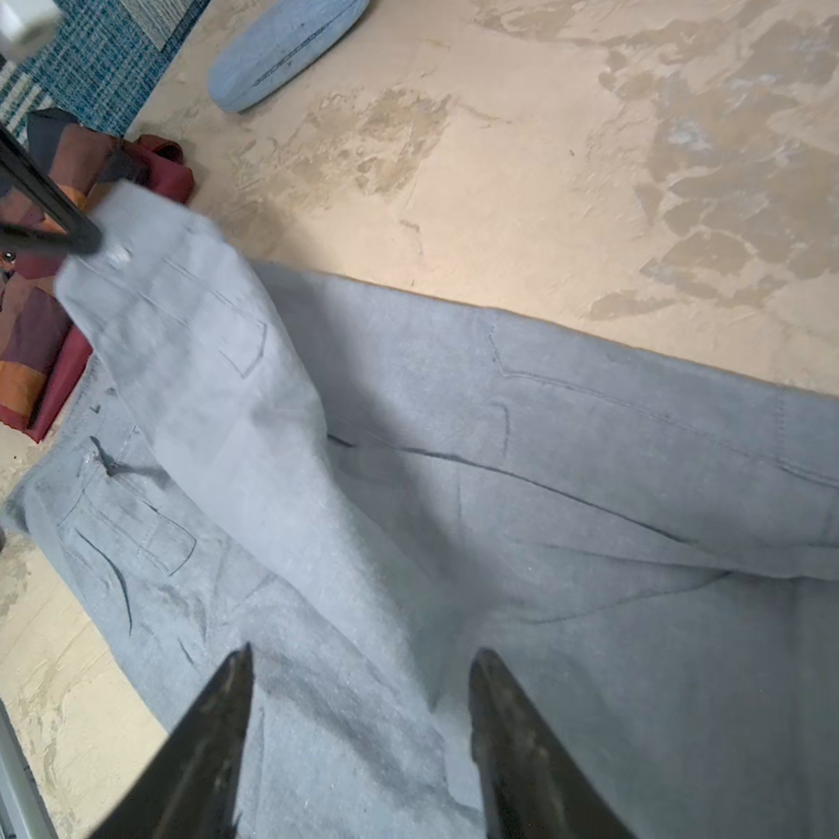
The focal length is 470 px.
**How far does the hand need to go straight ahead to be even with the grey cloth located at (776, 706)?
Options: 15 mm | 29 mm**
29 mm

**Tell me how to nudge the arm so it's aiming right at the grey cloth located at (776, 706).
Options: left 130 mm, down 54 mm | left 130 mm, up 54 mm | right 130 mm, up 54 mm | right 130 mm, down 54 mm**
right 130 mm, down 54 mm

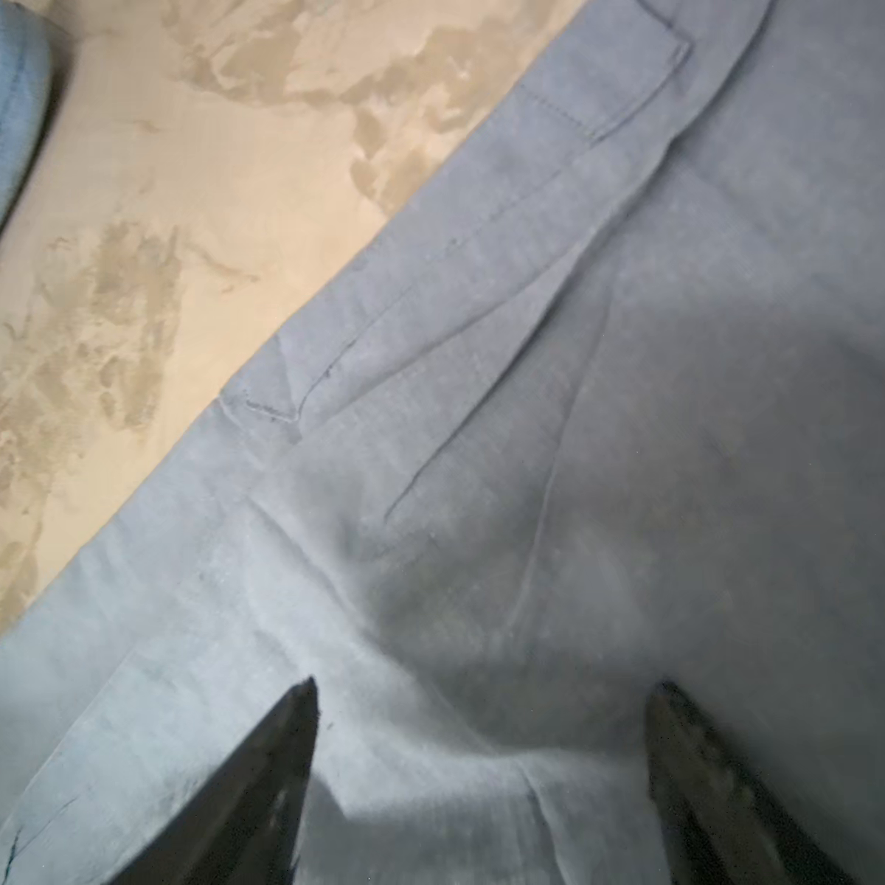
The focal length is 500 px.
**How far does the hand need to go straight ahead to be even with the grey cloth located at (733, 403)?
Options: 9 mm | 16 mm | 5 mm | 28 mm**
28 mm

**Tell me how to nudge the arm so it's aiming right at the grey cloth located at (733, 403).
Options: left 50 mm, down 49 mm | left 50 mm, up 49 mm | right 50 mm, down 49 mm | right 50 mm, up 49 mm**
right 50 mm, up 49 mm

